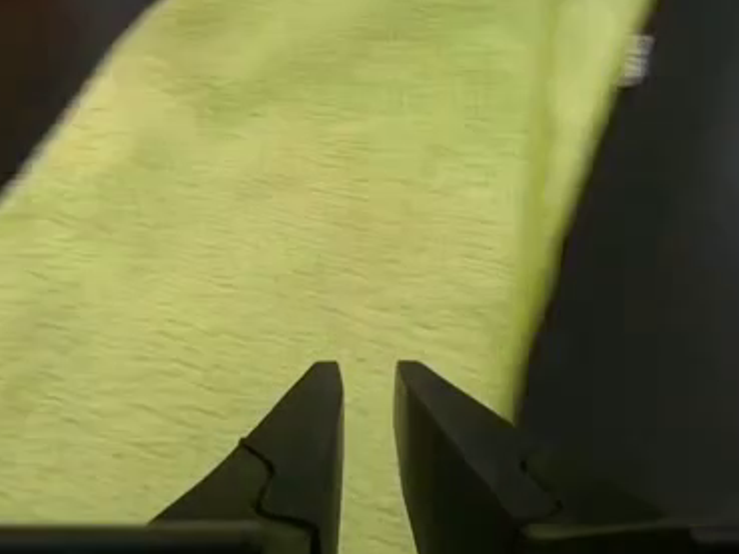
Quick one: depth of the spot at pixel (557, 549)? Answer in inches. It's roughly 2.1in from the lens.
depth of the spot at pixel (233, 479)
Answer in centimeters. Estimated at 6.5cm.
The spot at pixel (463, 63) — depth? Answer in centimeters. Somewhere near 21.5cm.
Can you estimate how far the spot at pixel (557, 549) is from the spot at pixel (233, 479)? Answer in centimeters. Looks like 3.1cm.
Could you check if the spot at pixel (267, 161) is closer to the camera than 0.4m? yes
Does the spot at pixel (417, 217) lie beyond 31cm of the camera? no
